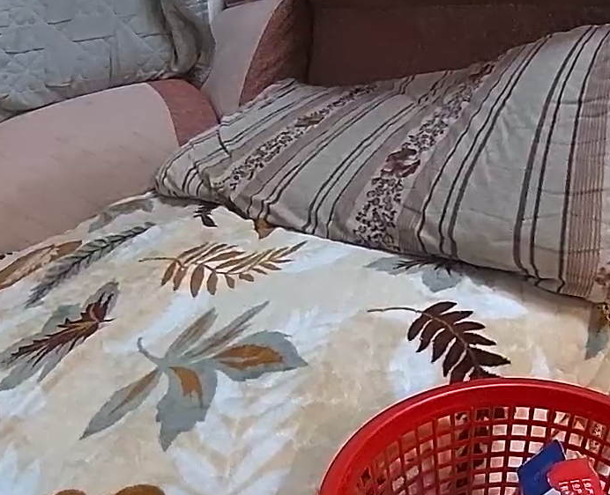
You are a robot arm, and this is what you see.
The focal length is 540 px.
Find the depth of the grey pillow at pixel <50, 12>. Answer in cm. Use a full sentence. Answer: The distance between the lens and the grey pillow at pixel <50, 12> is 85.5 centimetres.
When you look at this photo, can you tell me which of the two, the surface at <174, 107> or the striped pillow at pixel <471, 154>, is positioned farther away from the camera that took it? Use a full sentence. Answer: Checking the surface at <174, 107> against the striped pillow at pixel <471, 154>, the farther from the camera turns out to be the surface at <174, 107>.
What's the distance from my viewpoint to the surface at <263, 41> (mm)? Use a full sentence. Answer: The distance between the lens and the surface at <263, 41> is 962 millimetres.
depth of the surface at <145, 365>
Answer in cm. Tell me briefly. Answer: The surface at <145, 365> sits 38.4 centimetres from the camera.
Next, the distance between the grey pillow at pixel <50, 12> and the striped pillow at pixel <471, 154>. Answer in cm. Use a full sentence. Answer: The striped pillow at pixel <471, 154> lies at a distance from the grey pillow at pixel <50, 12> of about 80.5 centimetres.
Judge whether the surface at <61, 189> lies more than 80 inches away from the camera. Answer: no
